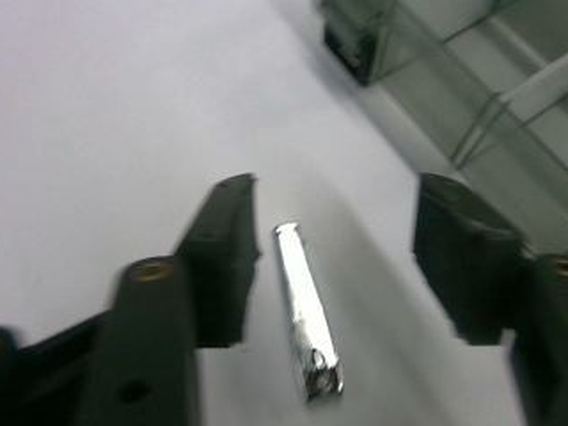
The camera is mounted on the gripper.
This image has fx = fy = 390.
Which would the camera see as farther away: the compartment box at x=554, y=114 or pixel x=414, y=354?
That would be the compartment box at x=554, y=114.
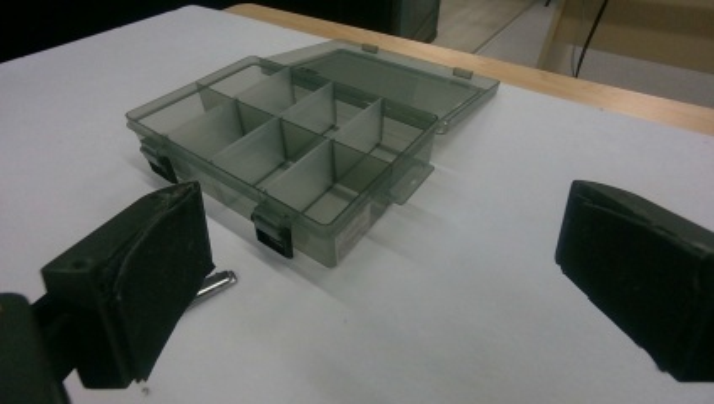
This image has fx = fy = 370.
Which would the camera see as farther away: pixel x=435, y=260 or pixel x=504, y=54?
That would be pixel x=504, y=54.
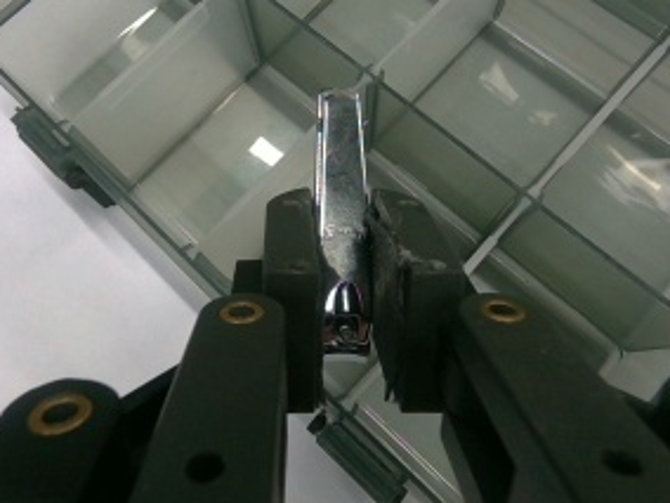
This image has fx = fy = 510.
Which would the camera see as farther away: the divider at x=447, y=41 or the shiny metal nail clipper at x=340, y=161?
That would be the divider.
